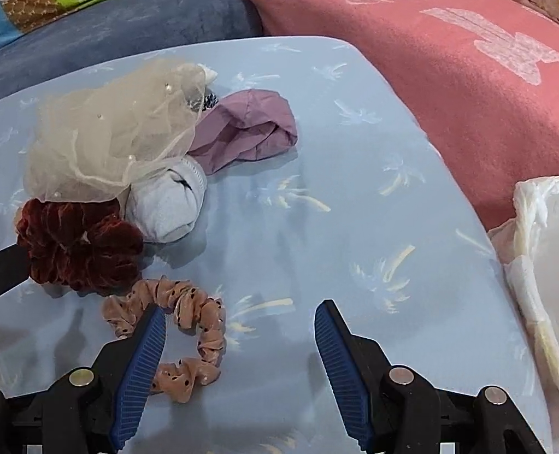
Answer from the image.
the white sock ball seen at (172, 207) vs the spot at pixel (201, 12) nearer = white sock ball seen at (172, 207)
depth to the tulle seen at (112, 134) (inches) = 6.5
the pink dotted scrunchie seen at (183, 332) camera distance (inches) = 7.1
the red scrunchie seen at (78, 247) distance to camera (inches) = 7.2
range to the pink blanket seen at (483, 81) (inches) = 12.8
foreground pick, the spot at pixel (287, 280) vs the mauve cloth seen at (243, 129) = spot at pixel (287, 280)
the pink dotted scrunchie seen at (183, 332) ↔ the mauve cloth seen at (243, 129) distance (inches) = 5.7
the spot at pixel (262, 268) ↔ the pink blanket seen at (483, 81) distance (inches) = 13.7
